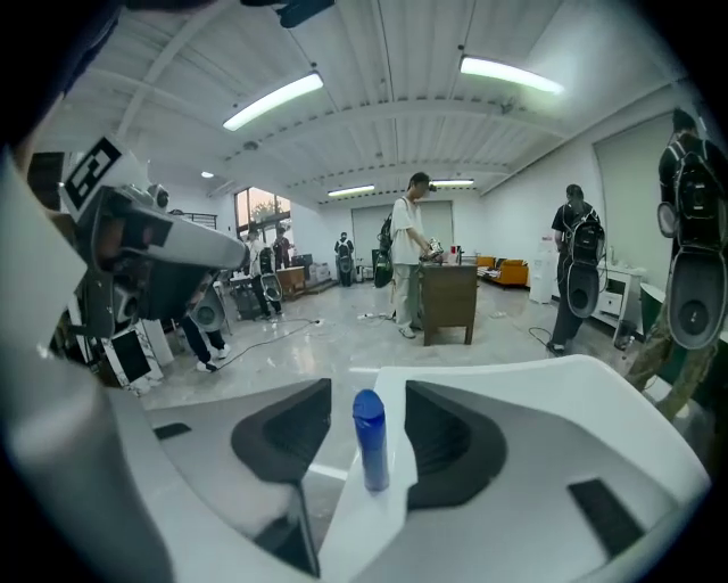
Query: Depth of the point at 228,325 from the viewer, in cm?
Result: Close to 220.3 cm.
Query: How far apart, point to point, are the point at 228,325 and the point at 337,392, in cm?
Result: approx 220.0 cm
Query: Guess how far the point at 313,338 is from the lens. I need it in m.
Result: I'd estimate 1.976 m.
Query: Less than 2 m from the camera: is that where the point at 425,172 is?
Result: Nope.
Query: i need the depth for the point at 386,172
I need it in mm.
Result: Estimated at 3484 mm.
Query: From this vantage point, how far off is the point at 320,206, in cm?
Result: Approximately 523.3 cm.
